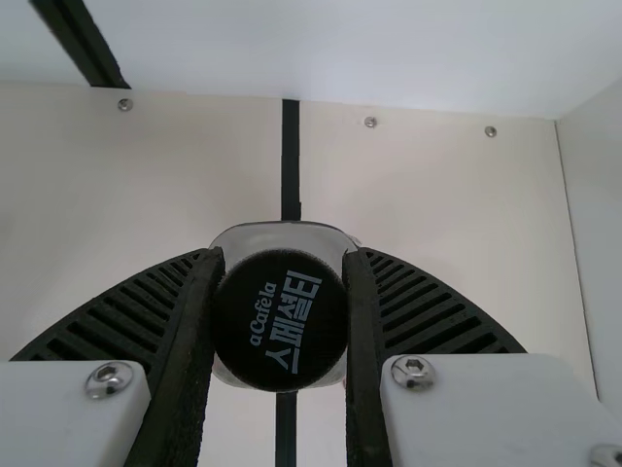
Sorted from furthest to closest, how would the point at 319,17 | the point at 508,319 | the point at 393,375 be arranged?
the point at 508,319 > the point at 319,17 > the point at 393,375

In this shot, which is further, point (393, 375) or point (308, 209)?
point (308, 209)

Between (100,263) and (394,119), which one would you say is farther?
(394,119)

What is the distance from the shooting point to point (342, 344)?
98 millimetres

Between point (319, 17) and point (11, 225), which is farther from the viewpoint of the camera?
point (11, 225)

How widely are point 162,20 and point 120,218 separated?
176mm

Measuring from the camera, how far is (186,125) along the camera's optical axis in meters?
0.387

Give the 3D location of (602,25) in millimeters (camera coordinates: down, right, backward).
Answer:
(-169, 237, -309)

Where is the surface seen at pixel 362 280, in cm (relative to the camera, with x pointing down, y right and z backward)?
(1.2, 1.3, -9.9)

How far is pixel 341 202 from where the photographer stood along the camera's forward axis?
0.390m

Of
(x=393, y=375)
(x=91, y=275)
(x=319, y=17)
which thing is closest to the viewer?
(x=393, y=375)

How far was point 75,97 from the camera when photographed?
1.242 feet

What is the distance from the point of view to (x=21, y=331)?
1.060ft

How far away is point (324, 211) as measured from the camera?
385 millimetres

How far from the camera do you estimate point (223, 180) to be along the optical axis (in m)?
0.379

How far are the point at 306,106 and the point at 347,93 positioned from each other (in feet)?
0.148

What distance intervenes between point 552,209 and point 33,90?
558 millimetres

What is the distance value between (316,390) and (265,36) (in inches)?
12.28

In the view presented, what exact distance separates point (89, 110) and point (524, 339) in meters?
0.493

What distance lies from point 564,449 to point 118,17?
369 mm

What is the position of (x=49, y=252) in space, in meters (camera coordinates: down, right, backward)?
(0.018, -0.237, -0.341)

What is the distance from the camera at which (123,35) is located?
316mm

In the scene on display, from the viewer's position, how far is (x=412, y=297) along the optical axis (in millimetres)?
92
